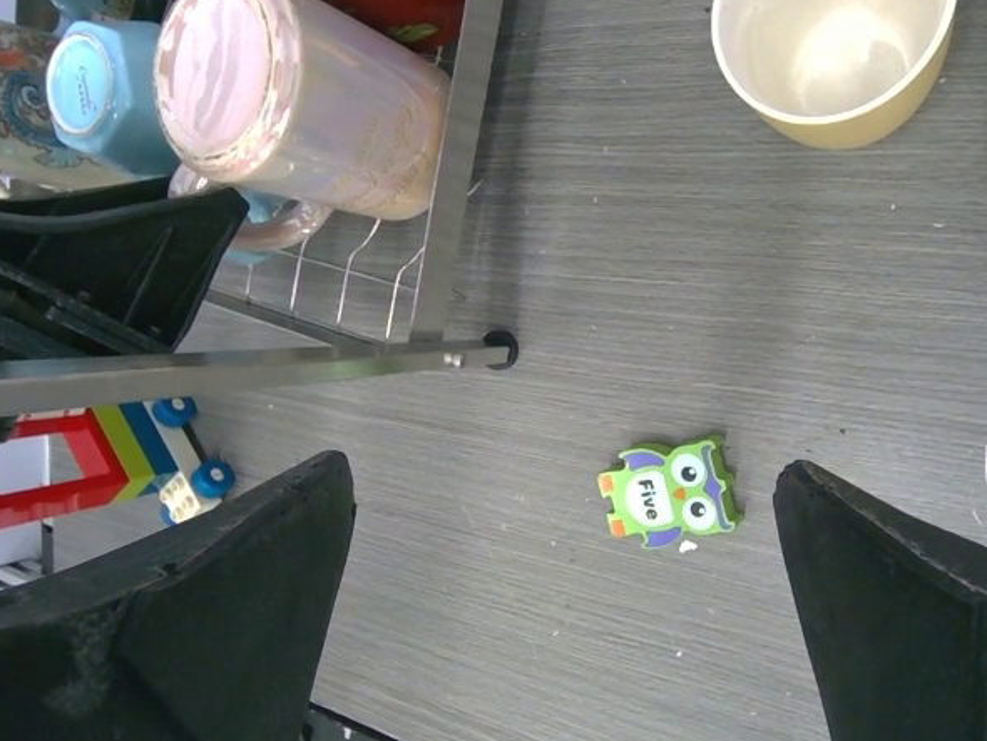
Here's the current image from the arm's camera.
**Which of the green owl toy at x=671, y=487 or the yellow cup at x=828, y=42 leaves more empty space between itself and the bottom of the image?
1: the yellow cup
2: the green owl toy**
1: the yellow cup

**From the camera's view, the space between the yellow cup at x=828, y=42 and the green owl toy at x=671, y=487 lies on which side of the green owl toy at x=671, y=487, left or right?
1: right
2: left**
1: right

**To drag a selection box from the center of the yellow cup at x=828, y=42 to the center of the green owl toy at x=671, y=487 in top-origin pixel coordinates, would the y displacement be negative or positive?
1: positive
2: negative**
1: positive

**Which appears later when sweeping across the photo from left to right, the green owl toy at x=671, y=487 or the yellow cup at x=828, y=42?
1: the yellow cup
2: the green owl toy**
1: the yellow cup

